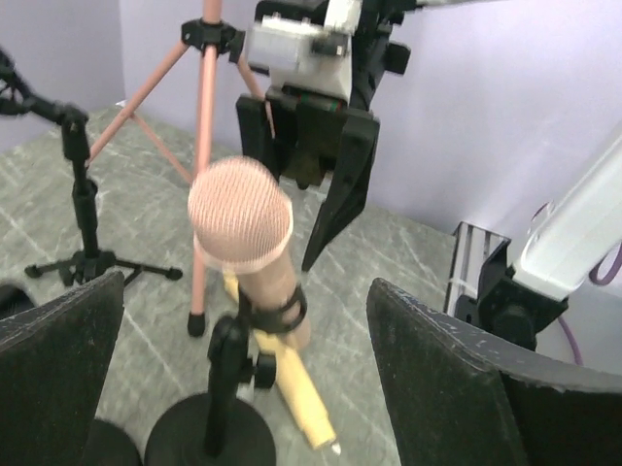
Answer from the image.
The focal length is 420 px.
Compute the lateral displacement of the round-based stand @ 169,447 from the center of the fingertips. Give it in metres. A rough figure will do.
Answer: 0.07 metres to the left or so.
How far does the round-based stand @ 169,447 lie from the point of view of this shot? Give it in metres. A rough figure will do.
Answer: Roughly 0.36 metres from the viewpoint.
